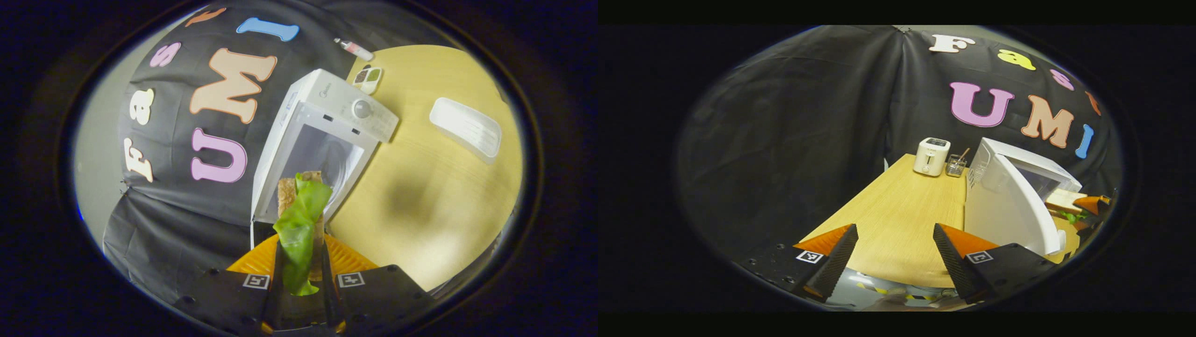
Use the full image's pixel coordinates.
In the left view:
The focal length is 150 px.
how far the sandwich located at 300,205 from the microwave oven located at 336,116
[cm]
24.0 cm

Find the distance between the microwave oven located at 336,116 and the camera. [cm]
28.0 cm

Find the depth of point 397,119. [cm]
28.9 cm

